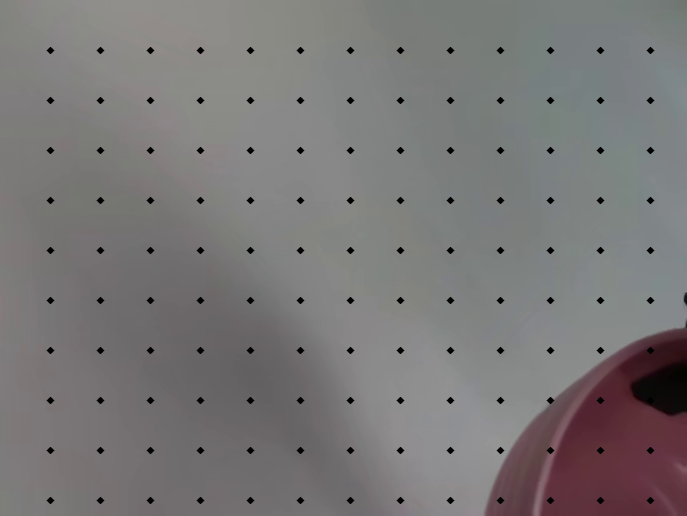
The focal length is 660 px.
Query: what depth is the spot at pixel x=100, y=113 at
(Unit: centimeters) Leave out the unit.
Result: 33.1
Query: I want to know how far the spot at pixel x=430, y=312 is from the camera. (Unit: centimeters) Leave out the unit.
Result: 36.0
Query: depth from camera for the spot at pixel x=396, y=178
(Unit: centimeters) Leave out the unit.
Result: 36.8
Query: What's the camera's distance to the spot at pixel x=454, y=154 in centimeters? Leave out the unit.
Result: 38.0
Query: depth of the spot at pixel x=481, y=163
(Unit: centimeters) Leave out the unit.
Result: 38.4
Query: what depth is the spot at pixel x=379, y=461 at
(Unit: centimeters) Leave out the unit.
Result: 34.0
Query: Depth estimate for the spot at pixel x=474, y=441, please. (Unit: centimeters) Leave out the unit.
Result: 35.6
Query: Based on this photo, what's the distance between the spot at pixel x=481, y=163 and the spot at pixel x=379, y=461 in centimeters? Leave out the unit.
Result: 17.8
